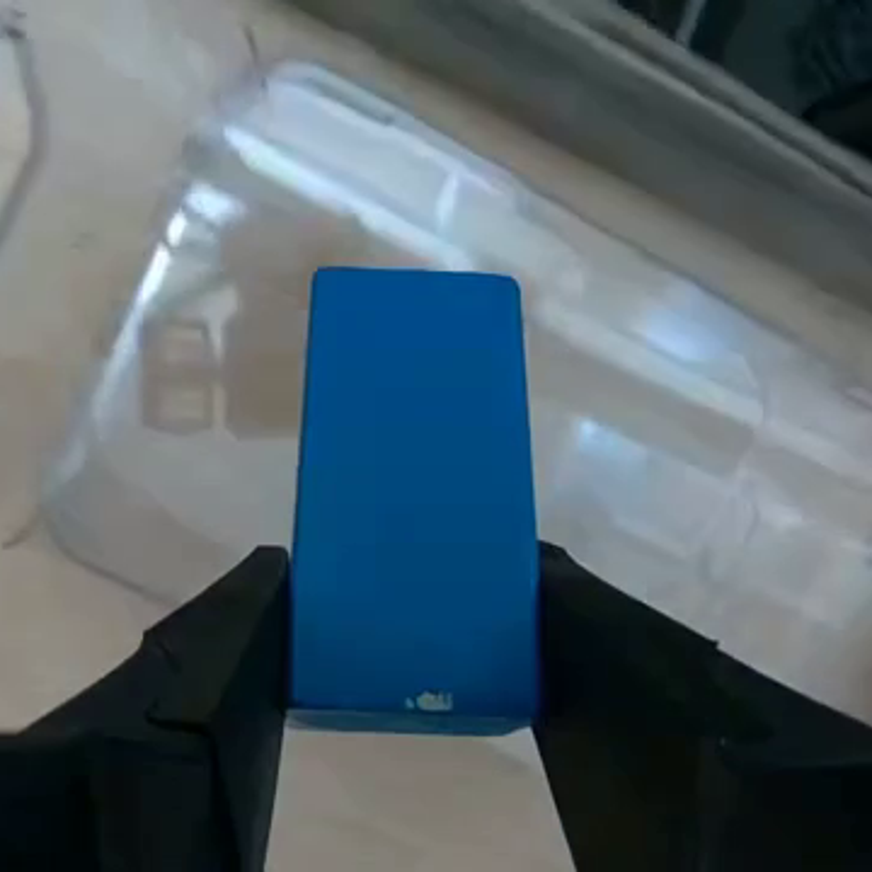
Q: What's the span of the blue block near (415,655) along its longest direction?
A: 58 mm
